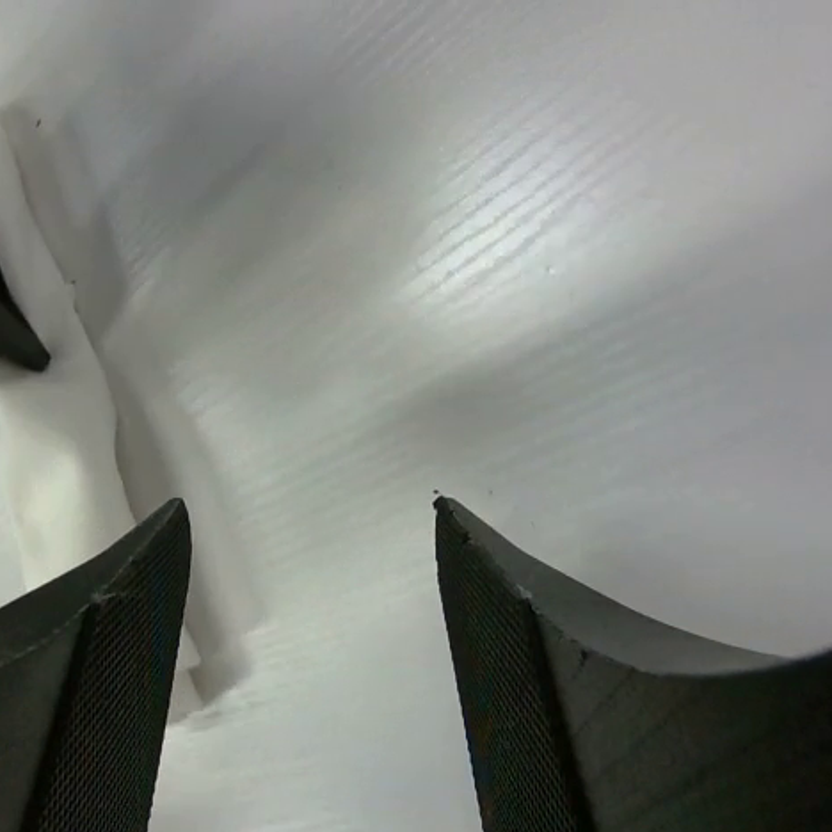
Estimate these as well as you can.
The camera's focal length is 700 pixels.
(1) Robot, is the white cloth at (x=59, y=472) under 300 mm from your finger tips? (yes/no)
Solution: yes
